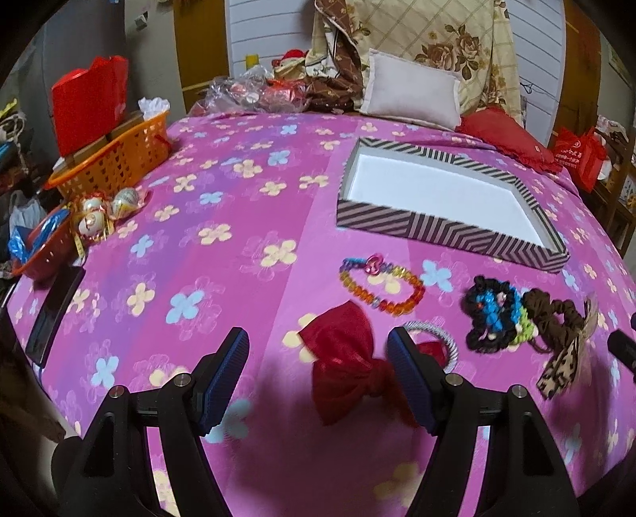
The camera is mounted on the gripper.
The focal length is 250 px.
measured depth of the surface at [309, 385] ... 16 cm
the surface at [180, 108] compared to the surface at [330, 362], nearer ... The surface at [330, 362]
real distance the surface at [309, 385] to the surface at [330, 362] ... 3 cm
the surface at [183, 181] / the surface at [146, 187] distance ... 10 cm
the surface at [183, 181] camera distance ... 35 cm
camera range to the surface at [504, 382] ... 14 cm
